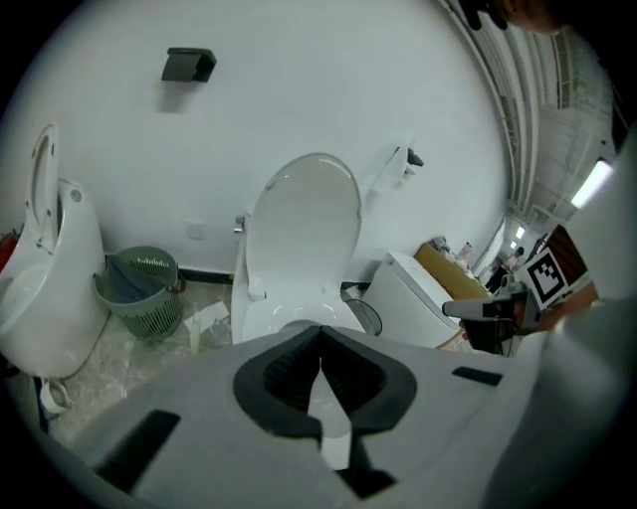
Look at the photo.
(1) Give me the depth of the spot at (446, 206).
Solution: 1155 millimeters.
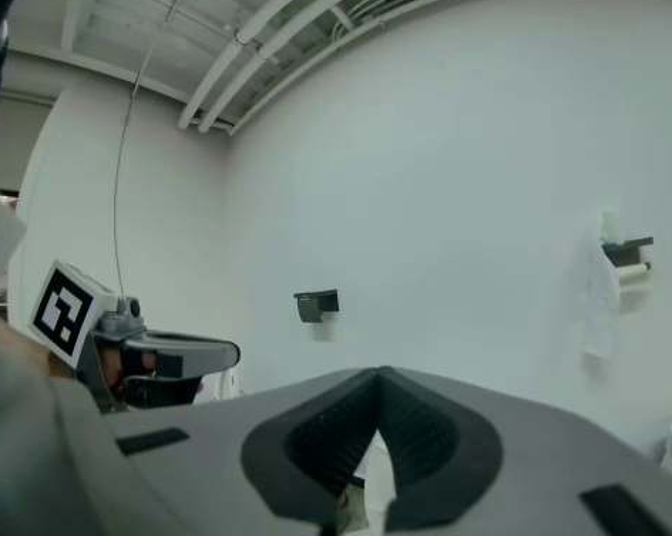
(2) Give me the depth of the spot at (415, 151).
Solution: 743 millimeters.
